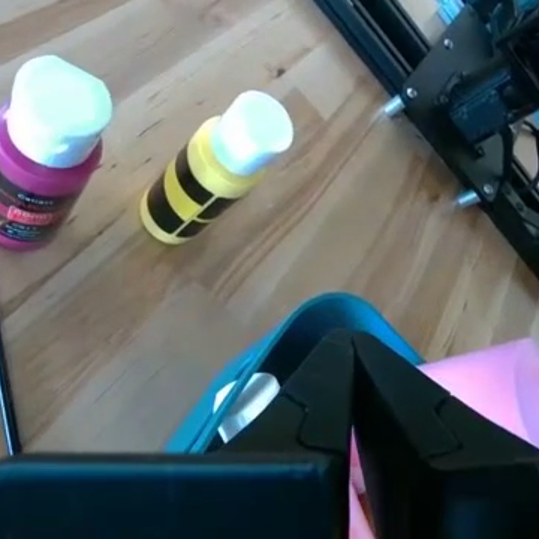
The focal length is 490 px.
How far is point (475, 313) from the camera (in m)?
0.400
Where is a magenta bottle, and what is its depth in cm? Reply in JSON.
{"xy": [53, 119], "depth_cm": 14.0}
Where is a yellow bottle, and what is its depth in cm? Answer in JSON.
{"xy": [213, 172], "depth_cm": 19.9}
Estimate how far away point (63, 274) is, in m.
0.222
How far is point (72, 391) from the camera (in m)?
0.210
